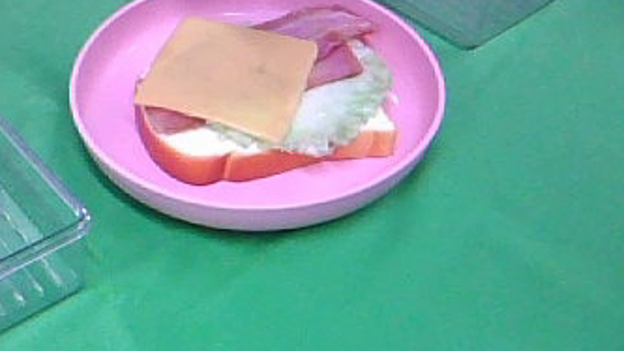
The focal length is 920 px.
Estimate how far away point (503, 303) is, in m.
0.457
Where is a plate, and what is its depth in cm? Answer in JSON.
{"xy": [310, 196], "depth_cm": 49.6}
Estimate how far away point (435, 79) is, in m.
0.521
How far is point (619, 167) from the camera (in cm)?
51.7
